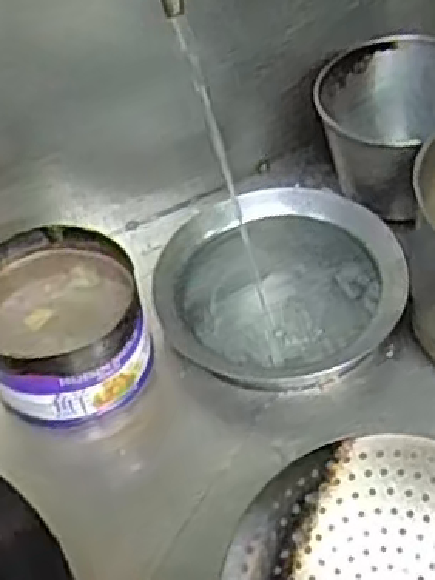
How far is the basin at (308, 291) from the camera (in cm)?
90.4
